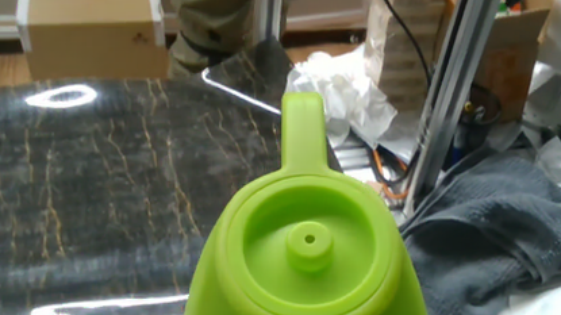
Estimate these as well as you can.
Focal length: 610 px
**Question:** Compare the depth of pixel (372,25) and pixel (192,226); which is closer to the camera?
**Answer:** pixel (192,226)

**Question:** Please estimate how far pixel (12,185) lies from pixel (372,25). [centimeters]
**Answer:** roughly 52 centimeters

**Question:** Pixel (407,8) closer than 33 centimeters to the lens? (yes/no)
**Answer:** no

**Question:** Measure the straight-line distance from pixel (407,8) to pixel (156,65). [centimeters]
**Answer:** roughly 137 centimeters

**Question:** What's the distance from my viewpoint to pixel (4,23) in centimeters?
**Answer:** roughly 231 centimeters

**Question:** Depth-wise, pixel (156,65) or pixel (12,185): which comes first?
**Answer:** pixel (12,185)

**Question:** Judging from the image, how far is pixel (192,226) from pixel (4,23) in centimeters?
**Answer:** roughly 189 centimeters

